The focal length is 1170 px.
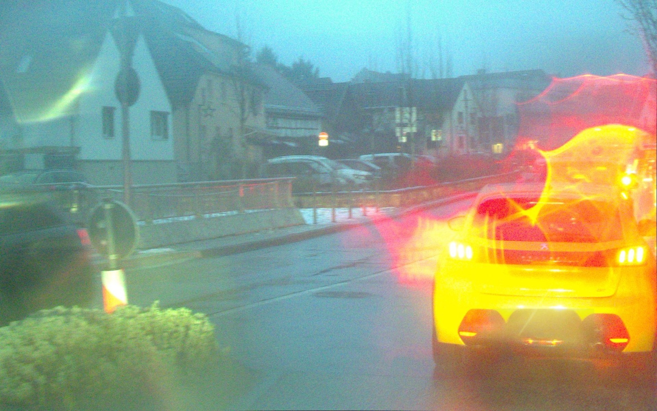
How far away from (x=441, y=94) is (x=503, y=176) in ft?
132

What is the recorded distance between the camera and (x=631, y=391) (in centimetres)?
819

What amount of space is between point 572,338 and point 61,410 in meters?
3.54

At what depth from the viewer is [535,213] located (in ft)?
28.0

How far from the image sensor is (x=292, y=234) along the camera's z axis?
2346 centimetres

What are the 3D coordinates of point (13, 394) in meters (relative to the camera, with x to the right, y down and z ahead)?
(-1.99, 1.22, 7.47)

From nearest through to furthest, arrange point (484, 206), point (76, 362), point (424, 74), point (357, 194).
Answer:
point (76, 362), point (484, 206), point (357, 194), point (424, 74)

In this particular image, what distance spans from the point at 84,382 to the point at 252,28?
30595 millimetres

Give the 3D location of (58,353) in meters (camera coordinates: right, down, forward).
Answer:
(-1.73, 0.98, 7.59)

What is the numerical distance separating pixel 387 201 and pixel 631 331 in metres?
26.7

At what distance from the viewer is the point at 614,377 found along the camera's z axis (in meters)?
8.19

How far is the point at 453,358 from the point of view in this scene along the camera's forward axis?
8404 mm

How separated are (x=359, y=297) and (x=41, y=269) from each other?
6.18 metres

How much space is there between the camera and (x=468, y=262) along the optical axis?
27.9ft

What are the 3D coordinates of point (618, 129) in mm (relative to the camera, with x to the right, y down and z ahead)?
(15426, -3780, 61893)

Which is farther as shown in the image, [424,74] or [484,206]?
[424,74]

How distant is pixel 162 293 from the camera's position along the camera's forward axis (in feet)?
27.7

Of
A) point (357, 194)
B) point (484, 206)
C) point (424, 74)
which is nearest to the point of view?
point (484, 206)

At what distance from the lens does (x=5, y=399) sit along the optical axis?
7.43 metres

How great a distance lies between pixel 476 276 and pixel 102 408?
9.13 feet

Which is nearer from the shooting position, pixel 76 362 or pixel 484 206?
pixel 76 362

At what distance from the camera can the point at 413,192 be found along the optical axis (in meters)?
35.2

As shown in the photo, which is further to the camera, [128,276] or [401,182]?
[401,182]
